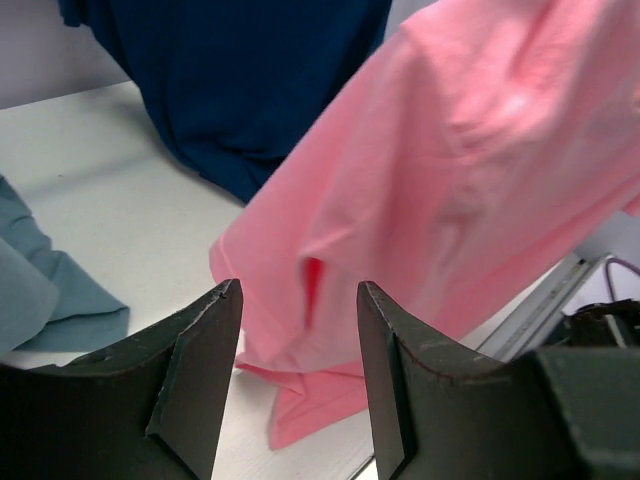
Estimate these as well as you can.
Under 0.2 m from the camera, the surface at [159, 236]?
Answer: Nope.
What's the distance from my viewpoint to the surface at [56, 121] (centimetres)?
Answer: 60.0 cm.
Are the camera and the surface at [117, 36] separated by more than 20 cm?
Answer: Yep.
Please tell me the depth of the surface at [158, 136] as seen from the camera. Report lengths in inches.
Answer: 24.6 in.
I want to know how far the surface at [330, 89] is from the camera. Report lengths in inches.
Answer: 17.9 in.
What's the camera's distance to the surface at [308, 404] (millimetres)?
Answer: 433 mm.
